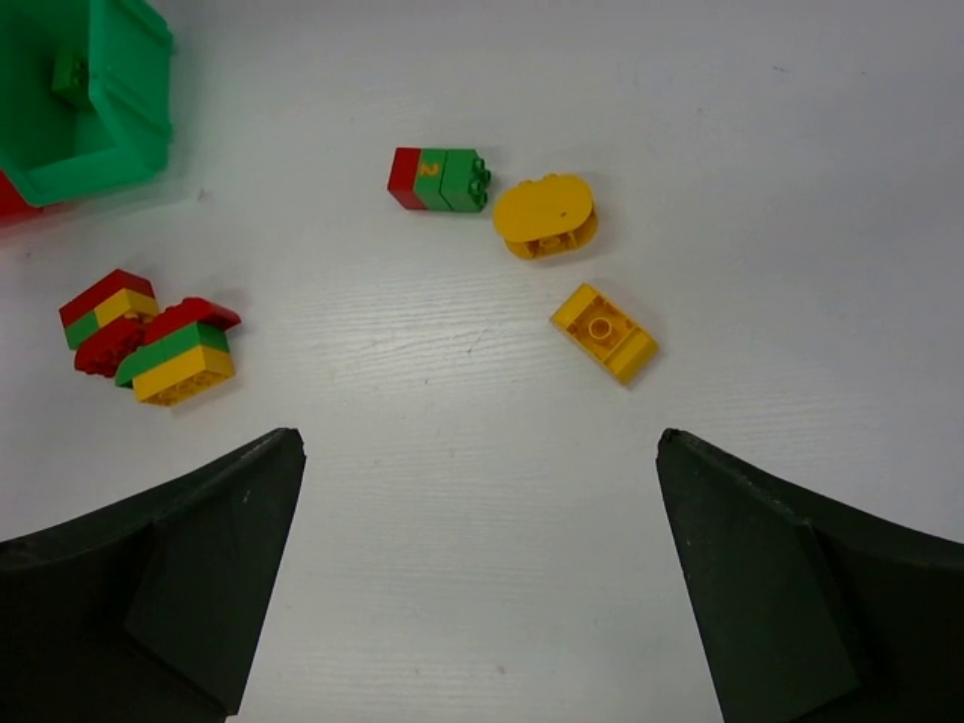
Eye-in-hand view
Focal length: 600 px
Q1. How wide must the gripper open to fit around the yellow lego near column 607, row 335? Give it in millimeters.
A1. 32 millimetres.

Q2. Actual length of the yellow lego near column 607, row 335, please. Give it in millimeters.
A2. 59 millimetres.

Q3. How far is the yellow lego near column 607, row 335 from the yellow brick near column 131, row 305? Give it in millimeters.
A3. 357 millimetres.

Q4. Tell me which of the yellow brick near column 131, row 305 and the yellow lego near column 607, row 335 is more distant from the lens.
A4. The yellow brick.

